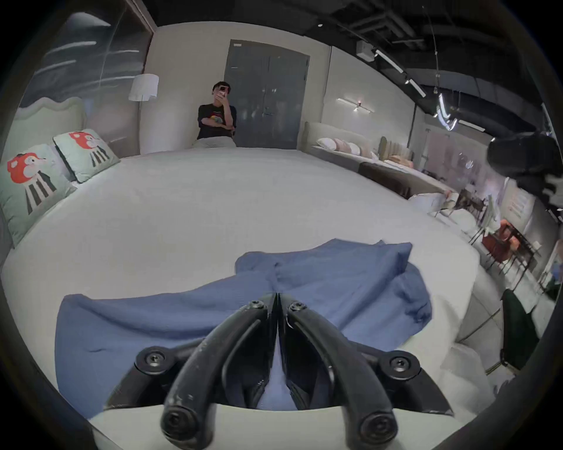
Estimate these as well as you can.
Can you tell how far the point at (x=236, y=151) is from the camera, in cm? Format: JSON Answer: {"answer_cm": 100.8}
